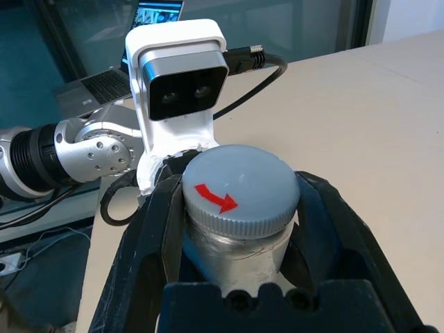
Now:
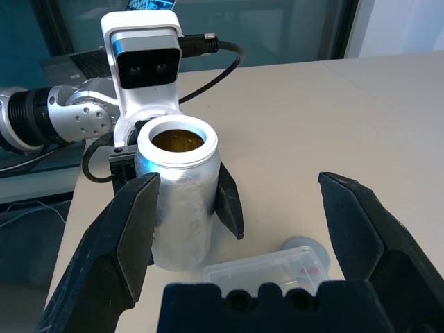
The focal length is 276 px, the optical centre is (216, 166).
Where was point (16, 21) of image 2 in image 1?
[30, 53]
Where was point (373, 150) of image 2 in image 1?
[433, 148]
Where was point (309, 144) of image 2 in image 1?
[353, 148]
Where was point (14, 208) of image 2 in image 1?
[46, 236]
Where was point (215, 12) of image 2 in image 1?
[223, 16]
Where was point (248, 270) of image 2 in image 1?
hidden
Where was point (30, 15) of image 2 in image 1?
[42, 45]
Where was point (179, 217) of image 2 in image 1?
hidden
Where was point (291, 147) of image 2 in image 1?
[332, 154]
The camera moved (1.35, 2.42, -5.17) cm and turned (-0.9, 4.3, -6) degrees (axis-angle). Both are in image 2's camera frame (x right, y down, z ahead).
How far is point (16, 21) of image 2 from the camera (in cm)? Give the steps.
Same point in image 1: (30, 53)
Lens distortion: small
Corrected for the turn = (30, 53) rotated by (0.9, -4.3, 6) degrees = (11, 20)
Parallax in x = 11 - 16 = -5 px, too small to triangulate
Depth by eye: about 101.7 cm
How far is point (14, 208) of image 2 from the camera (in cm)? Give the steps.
Same point in image 1: (46, 236)
Lens distortion: small
Corrected for the turn = (46, 236) rotated by (0.9, -4.3, 6) degrees = (10, 215)
Parallax in y = 215 - 208 = 7 px, too small to triangulate
Depth by eye: about 138.9 cm
